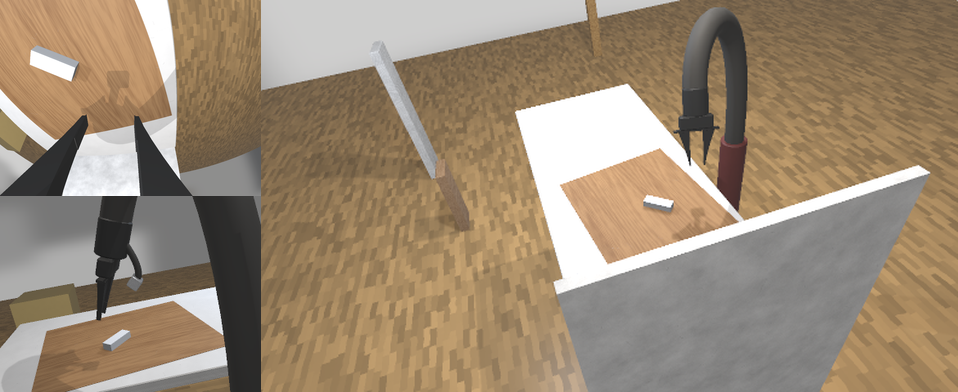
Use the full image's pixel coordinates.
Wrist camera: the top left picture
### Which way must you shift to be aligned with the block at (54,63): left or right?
Left for the block at (54,63).

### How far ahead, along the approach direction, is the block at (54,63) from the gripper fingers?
About 10.5 centimeters.

